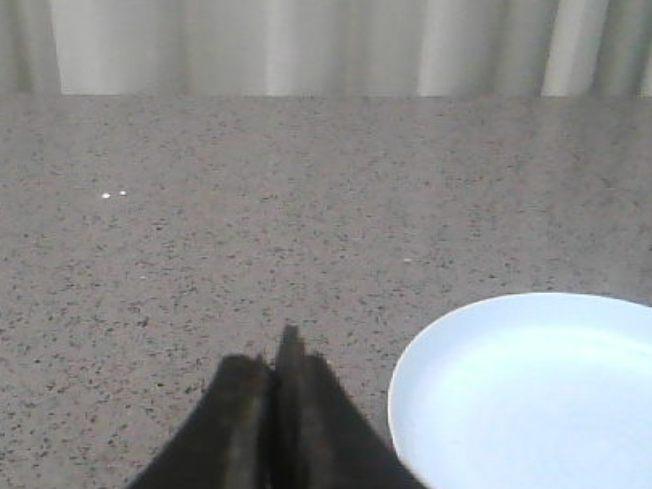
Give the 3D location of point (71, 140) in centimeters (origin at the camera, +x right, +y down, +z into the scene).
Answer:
(-19.6, -8.0, 59.9)

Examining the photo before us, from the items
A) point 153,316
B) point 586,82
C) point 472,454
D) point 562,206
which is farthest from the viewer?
point 586,82

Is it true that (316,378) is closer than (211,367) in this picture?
Yes

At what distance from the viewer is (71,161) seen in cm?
57.0

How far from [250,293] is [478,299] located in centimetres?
12.6

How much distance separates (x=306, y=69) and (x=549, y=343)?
0.369m

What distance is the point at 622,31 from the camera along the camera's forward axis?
0.692m

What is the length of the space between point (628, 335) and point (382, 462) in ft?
1.134

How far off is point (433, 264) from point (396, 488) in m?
0.389

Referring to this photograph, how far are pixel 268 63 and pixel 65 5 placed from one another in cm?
17.5

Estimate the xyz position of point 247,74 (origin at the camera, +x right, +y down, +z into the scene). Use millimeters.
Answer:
(-69, -149, 688)

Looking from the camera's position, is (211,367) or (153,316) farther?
(153,316)

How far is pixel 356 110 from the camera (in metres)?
0.666

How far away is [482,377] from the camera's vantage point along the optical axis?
38.2 centimetres

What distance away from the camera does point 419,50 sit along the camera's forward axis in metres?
0.685

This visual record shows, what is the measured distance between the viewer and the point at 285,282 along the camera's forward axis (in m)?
0.446

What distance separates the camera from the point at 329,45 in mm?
682

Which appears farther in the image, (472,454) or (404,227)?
(404,227)

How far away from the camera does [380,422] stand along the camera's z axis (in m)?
0.357

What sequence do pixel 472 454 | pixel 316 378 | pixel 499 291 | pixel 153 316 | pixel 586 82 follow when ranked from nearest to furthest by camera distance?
1. pixel 316 378
2. pixel 472 454
3. pixel 153 316
4. pixel 499 291
5. pixel 586 82

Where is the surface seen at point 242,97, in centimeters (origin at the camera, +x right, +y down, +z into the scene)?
(-7.3, -12.9, 68.5)

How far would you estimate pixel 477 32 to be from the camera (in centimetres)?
68.1

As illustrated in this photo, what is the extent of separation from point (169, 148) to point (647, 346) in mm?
358
